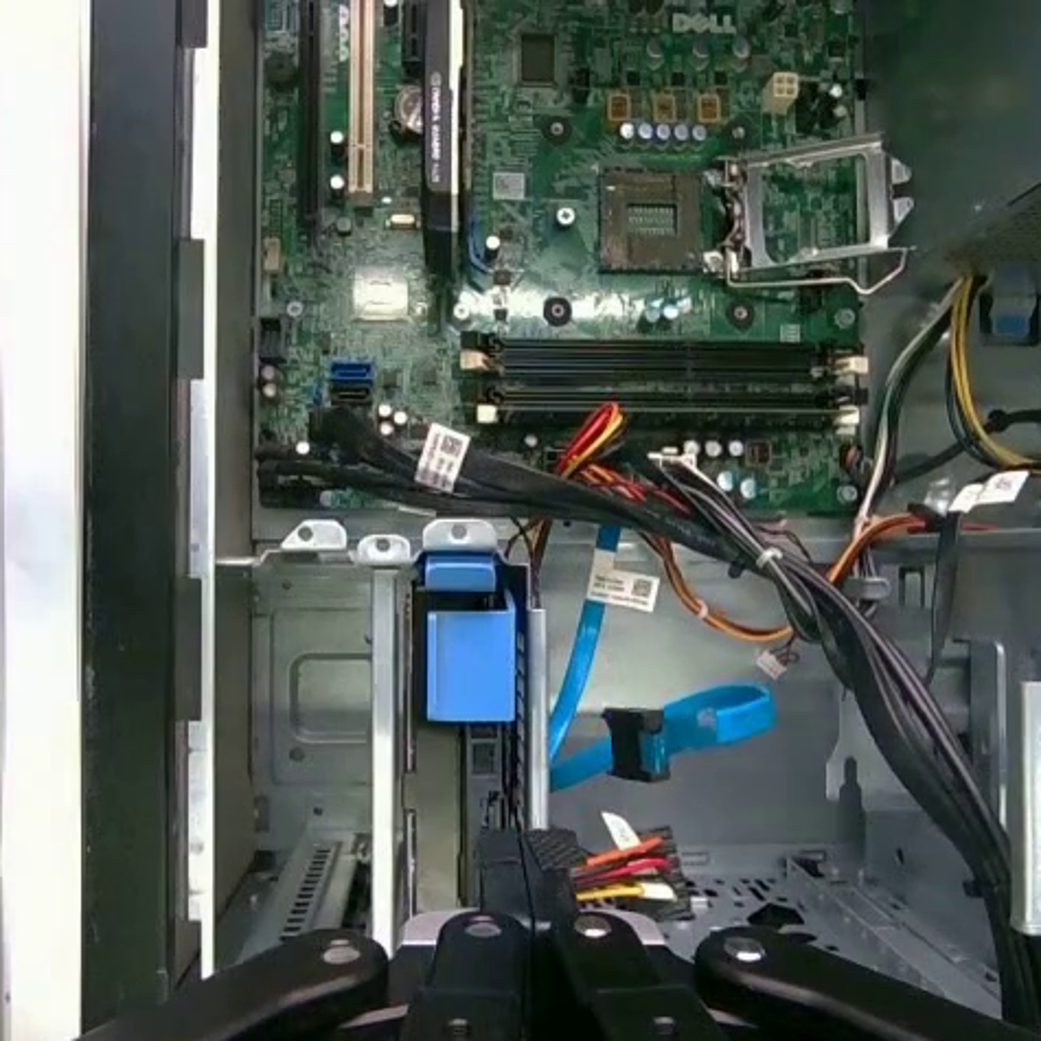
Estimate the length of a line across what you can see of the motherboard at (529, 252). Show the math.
Actual size ≈ 22.1 cm
Opposite edges: (260, 249), (830, 257)
Size in the image = √((830 - 260)² + (257 - 249)²) = 570 px
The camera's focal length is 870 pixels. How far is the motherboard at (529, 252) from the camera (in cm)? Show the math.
Depth = focal length · actual size / size in the image = 870 · 22.1 / 570 = 33.7 cm
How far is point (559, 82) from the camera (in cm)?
35.3
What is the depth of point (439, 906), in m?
0.209
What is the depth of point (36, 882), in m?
0.356
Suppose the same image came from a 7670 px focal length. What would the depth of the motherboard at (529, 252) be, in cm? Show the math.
Depth = focal length · actual size / size in the image = 7670 · 22.1 / 570 = 297.4 cm
